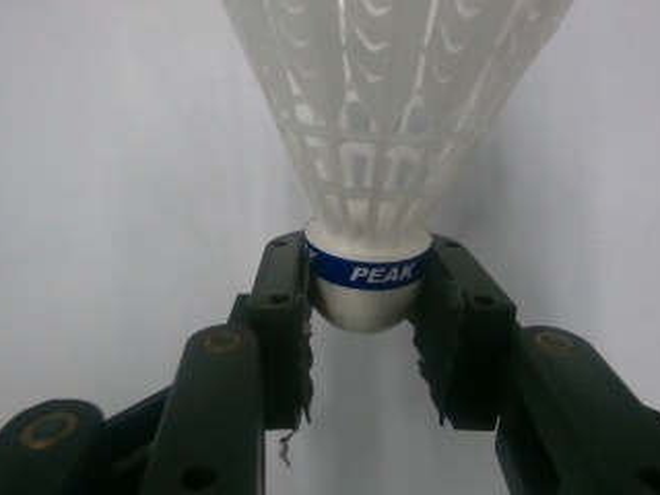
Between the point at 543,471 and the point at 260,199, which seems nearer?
the point at 543,471

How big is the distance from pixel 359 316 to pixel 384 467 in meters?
0.11

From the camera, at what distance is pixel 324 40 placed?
4.8 cm

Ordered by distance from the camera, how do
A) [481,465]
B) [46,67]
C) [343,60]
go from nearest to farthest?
[343,60], [46,67], [481,465]

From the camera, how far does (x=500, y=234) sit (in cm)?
16.5

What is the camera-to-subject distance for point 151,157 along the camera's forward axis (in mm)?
147

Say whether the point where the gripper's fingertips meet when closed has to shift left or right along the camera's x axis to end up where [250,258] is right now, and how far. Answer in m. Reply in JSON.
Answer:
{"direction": "left", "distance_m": 0.033}

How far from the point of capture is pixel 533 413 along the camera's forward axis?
0.06m

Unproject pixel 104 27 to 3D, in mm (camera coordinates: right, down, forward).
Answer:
(-73, -71, 142)

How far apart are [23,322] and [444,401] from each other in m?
0.14

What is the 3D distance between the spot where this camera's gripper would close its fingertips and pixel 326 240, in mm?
39

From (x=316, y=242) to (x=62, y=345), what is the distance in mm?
117

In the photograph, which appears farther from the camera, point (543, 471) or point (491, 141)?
point (491, 141)

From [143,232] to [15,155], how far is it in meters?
0.05

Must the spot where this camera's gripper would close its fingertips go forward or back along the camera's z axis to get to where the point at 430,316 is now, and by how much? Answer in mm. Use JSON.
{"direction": "back", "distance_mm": 30}

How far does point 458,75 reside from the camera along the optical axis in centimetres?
5.1

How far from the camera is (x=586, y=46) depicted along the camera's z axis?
16.5 cm

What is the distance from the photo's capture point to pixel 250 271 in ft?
0.51

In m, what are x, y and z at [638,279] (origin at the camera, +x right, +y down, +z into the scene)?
(0.118, 0.012, 0.174)

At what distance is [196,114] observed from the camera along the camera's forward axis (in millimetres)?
148

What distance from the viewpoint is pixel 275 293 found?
73 millimetres

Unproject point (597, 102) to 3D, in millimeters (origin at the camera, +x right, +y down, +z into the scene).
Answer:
(98, -54, 167)

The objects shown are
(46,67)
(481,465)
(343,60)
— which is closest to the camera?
(343,60)

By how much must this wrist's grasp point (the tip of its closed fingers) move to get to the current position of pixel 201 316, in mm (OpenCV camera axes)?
(-50, 17, 40)

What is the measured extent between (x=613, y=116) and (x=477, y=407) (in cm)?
14.4

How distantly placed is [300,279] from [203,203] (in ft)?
0.27

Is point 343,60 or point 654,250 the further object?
point 654,250
